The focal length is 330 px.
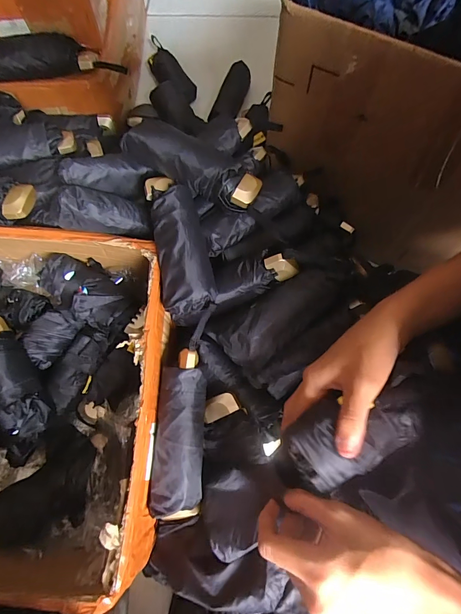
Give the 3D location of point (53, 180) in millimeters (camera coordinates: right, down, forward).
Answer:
(-225, -162, 423)

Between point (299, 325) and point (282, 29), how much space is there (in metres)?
0.33

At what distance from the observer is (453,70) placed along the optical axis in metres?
0.32

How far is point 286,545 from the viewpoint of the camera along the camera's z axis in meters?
0.24

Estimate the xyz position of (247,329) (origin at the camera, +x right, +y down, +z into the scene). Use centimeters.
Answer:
(2.0, 2.5, 38.6)

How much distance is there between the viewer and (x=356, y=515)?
25.7 cm

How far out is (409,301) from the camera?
0.29 m

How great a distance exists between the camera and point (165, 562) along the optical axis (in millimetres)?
400

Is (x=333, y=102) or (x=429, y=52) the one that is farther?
(x=333, y=102)

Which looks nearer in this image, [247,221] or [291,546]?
[291,546]

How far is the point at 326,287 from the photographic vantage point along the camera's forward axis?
1.234 ft

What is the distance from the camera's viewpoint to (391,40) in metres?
0.33

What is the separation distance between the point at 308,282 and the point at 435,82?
0.23 metres

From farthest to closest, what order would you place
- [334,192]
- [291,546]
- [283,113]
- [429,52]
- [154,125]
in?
[334,192] → [283,113] → [154,125] → [429,52] → [291,546]

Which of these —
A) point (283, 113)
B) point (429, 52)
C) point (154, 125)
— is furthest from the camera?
point (283, 113)

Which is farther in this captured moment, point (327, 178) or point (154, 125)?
point (327, 178)

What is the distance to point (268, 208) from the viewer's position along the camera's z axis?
43.7cm

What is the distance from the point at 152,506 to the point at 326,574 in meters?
0.20

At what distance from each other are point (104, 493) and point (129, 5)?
100.8cm

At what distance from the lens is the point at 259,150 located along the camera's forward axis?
1.556 ft

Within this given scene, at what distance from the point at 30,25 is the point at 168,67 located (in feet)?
1.05

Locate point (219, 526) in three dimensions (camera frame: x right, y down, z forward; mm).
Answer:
(-11, 234, 359)
